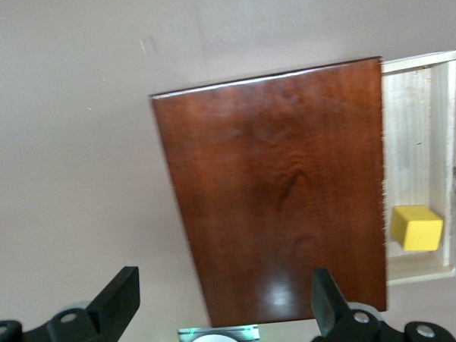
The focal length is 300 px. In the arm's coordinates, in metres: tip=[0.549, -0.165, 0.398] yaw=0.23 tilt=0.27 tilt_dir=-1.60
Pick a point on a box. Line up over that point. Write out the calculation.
Box: at (281, 198)
Going straight down, the gripper lands at: (247, 160)
Error right in the picture ≈ 0.041 m
Error up in the picture ≈ -0.049 m
Picture right, in the arm's axes = (cos(yaw), sin(yaw)) = (cos(0.23), sin(0.23)) = (0.974, 0.228)
Picture up, in the arm's axes = (-sin(yaw), cos(yaw)) = (-0.228, 0.974)
Move = error right * picture right + error up * picture up = 0.041 * (0.974, 0.228) + (-0.049) * (-0.228, 0.974) = (0.051, -0.038) m
Goal = tip + move = (0.549, -0.165) + (0.051, -0.038) = (0.600, -0.203) m
Length of the move = sqrt(0.051^2 + (-0.038)^2) = 0.064 m
Lined up before the move (within 0.02 m)? 0.064 >= 0.02, so no
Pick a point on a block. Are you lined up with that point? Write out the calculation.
Block: at (416, 227)
Going straight down, the gripper lands at: (247, 160)
Error right in the picture ≈ 0.253 m
Error up in the picture ≈ -0.135 m
Picture right, in the arm's axes = (cos(yaw), sin(yaw)) = (cos(0.23), sin(0.23)) = (0.974, 0.228)
Picture up, in the arm's axes = (-sin(yaw), cos(yaw)) = (-0.228, 0.974)
Move = error right * picture right + error up * picture up = 0.253 * (0.974, 0.228) + (-0.135) * (-0.228, 0.974) = (0.277, -0.074) m
Goal = tip + move = (0.549, -0.165) + (0.277, -0.074) = (0.826, -0.239) m
Length of the move = sqrt(0.277^2 + (-0.074)^2) = 0.287 m
Lined up (within 0.02 m)? 0.287 >= 0.02, so no
